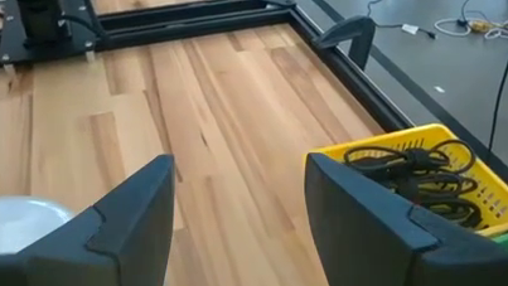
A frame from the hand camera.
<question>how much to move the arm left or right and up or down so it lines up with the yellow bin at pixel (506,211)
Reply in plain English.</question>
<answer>Centering the claw on the yellow bin means moving it 23.8 cm right and 14.7 cm down.</answer>
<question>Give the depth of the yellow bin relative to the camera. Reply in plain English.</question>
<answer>In camera coordinates, the yellow bin has a depth of 33.4 cm.</answer>
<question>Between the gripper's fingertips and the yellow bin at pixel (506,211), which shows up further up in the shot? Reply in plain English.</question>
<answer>The gripper's fingertips are further up in the shot.</answer>
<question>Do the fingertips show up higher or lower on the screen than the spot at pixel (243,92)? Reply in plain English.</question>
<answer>In the photo, the fingertips appear lower than the spot at pixel (243,92).</answer>
